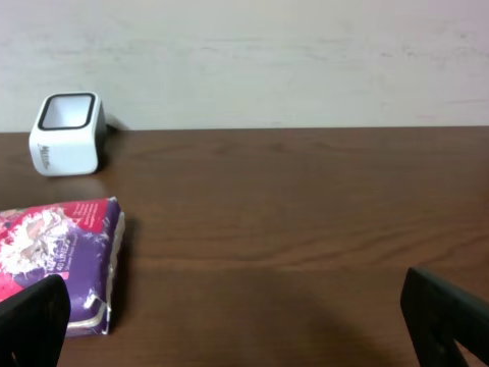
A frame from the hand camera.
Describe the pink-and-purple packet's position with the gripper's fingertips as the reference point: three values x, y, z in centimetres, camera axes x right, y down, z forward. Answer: -14.0, 1.1, 17.3
